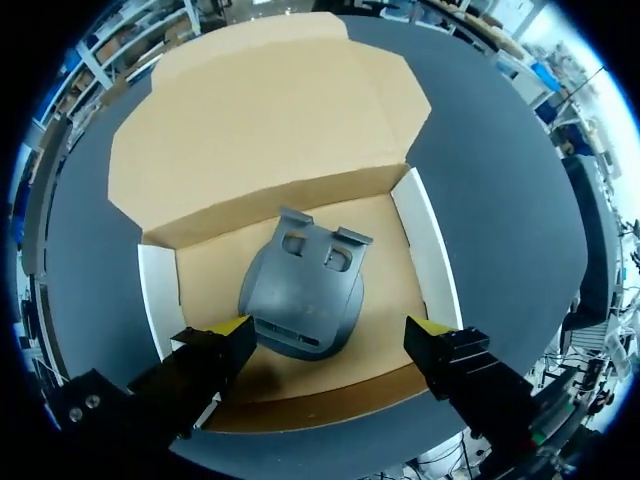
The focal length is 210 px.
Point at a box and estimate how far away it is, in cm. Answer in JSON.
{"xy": [427, 250], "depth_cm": 13.7}
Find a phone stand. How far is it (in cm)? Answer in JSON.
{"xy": [300, 285], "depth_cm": 13.7}
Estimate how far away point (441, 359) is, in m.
0.06
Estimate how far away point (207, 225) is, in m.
0.13
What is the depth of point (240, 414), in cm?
11.2
